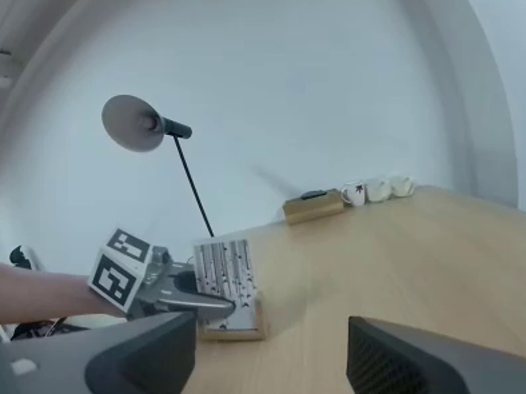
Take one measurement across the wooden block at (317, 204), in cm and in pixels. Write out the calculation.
Real size ~ 21.9 cm
Endpoints: (285, 213), (341, 199)
Size in pixels = sqrt((341 - 285)**2 + (213 - 199)**2) = 58 px
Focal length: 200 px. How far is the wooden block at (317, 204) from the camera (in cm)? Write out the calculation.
Distance from the camera = focal length * real size / size in pixels = 200 * 21.9 / 58 = 75.5 cm
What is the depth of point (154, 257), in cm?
26.0
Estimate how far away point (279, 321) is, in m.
0.290
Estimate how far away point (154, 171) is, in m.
0.955
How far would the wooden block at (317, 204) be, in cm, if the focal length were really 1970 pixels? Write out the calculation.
Distance from the camera = focal length * real size / size in pixels = 1970 * 21.9 / 58 = 743.8 cm
